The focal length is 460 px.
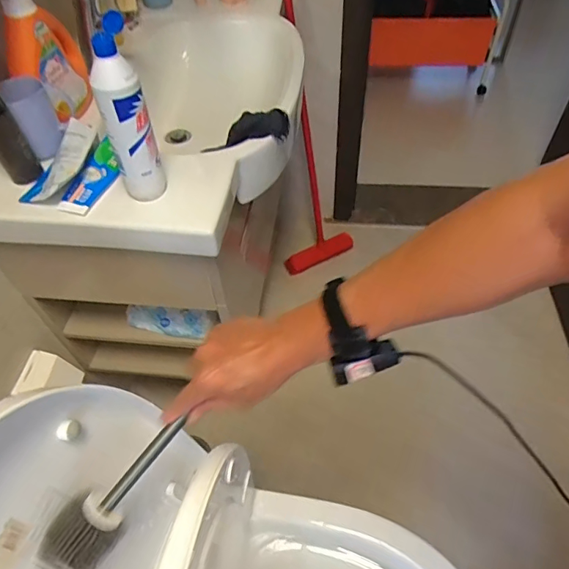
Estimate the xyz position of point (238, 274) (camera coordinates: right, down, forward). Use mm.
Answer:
(-154, -33, 1541)

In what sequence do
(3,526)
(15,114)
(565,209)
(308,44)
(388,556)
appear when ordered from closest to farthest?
(565,209), (3,526), (15,114), (388,556), (308,44)

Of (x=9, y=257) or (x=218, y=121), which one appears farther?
(x=218, y=121)

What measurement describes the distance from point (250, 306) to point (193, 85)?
74.1 cm

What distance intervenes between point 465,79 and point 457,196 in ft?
2.116

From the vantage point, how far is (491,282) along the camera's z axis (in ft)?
1.193

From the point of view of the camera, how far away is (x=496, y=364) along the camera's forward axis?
131.1 cm

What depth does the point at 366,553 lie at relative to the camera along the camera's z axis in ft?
2.649

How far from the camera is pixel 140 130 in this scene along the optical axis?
0.607 metres

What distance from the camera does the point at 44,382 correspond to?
2.920 ft

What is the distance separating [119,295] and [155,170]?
281 mm

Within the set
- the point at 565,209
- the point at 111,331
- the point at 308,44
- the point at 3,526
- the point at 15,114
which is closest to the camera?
the point at 565,209

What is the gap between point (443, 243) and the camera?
0.368m

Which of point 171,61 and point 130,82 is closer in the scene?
point 130,82

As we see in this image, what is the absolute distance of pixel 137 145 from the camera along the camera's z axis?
0.621 m

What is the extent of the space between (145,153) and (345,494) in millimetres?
957

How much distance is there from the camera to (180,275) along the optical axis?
2.546 feet

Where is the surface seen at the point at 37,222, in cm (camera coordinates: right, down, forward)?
(-36.9, -9.2, 68.5)

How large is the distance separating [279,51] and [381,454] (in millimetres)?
1013

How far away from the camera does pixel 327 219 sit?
1754 mm

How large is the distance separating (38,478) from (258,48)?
97.9 cm

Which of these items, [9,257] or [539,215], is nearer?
[539,215]

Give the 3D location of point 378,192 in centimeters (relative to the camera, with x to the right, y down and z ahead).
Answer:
(37.1, -36.2, 180.8)
